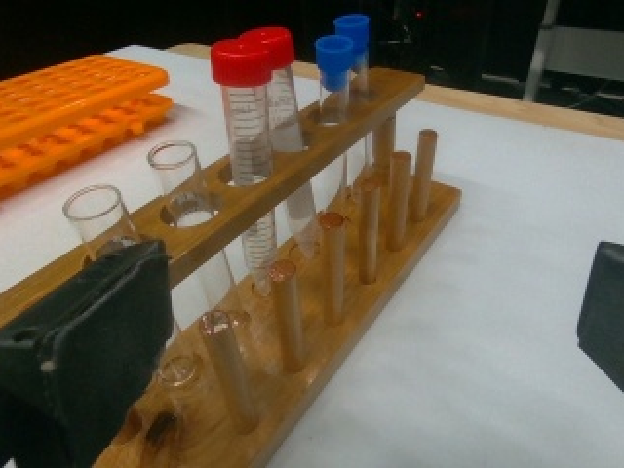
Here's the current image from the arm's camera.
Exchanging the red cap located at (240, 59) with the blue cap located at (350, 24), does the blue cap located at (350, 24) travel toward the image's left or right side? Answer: left
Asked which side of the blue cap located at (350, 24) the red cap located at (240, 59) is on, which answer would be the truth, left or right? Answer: left
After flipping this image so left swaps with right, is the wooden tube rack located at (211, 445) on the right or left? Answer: right
